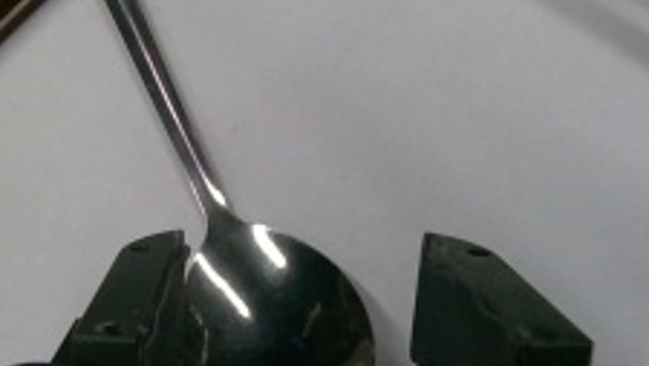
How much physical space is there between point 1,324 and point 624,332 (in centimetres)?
12.4

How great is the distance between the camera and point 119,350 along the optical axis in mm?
65

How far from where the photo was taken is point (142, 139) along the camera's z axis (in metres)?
0.147

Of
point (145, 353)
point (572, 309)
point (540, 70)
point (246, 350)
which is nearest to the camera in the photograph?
point (145, 353)

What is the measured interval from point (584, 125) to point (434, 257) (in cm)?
7.2

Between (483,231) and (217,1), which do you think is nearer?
(483,231)

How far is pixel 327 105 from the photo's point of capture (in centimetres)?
15.1

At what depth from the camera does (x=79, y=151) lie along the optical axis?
14.5cm

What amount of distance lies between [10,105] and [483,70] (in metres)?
0.117

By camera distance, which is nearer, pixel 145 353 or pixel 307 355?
pixel 145 353

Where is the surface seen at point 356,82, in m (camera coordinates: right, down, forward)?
(0.007, -0.024, 0.155)

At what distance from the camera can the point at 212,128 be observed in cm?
14.8

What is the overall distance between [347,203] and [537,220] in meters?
0.039

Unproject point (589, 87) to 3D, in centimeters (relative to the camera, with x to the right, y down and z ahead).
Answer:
(5.9, -2.1, 15.3)

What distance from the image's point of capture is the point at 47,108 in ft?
0.499

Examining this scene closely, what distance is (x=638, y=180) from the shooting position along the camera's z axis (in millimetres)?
141

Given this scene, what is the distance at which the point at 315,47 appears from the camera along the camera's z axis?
6.30 inches

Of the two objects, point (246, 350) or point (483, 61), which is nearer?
point (246, 350)

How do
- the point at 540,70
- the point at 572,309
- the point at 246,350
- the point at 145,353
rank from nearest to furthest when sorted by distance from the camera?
1. the point at 145,353
2. the point at 246,350
3. the point at 572,309
4. the point at 540,70

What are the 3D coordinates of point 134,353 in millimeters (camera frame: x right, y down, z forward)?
(-21, 19, 65)

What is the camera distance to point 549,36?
0.527ft

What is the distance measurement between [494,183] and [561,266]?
22mm

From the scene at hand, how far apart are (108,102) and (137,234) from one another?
0.038 meters
